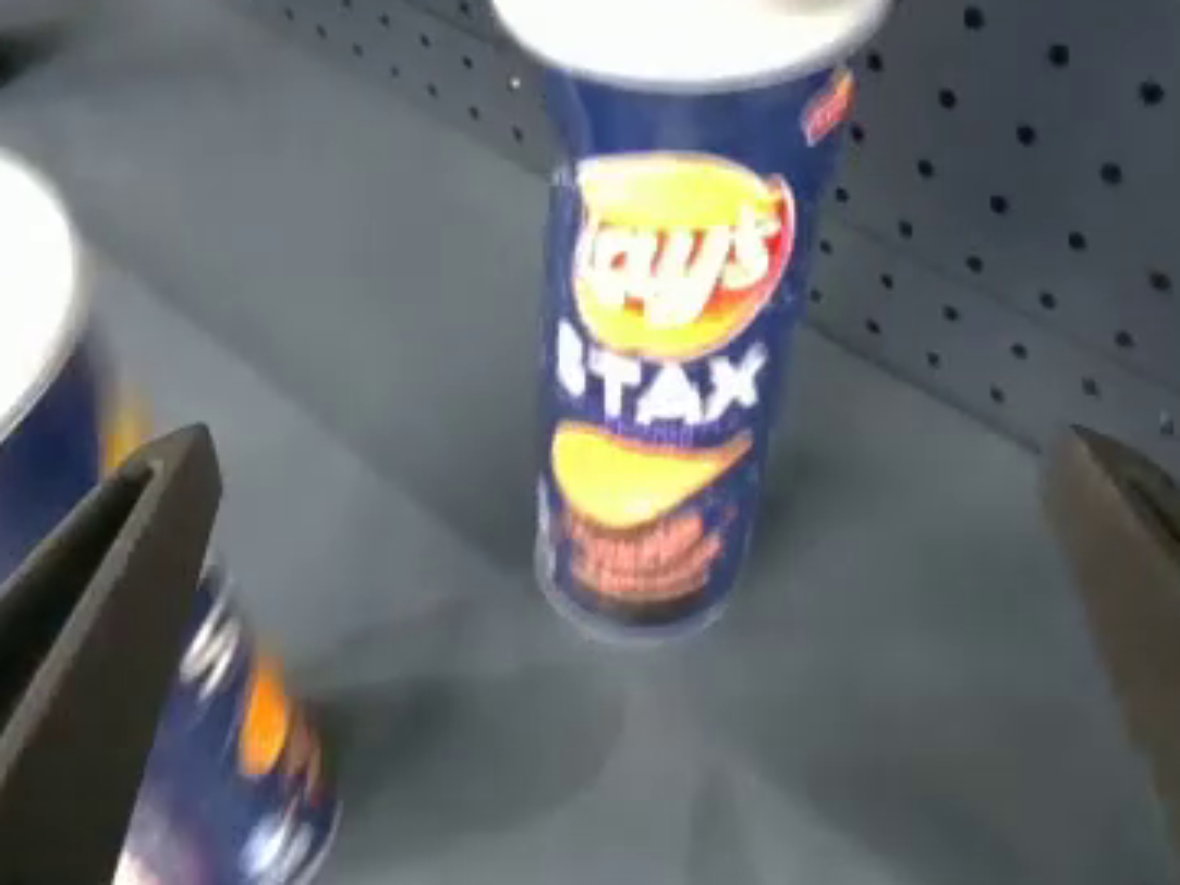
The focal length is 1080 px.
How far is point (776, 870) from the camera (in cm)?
28.8
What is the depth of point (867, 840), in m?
0.29
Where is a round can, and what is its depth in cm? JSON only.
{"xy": [230, 837], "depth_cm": 24.5}
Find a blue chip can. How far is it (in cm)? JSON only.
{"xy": [694, 171], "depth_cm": 17.9}
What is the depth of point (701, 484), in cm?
26.0
